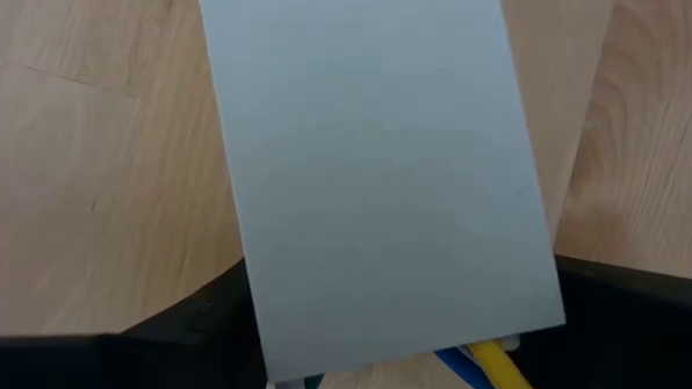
When you look at this picture and think about how far things are from the camera, which would you say is nearer, the spot at pixel (505,175) or the spot at pixel (521,34)? -> spot at pixel (505,175)
For this image, determine the depth of the spot at pixel (20,42). (Unit: inches) Roughly is fine. Digits only. -> 4
which one closer to camera, the spot at pixel (579,149) or the spot at pixel (488,273)? -> spot at pixel (488,273)
